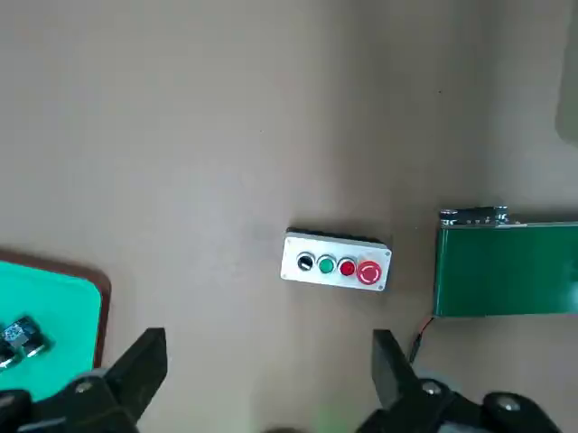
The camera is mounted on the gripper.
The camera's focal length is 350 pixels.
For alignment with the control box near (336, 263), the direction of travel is right.
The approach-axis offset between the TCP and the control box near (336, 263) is 394 mm.
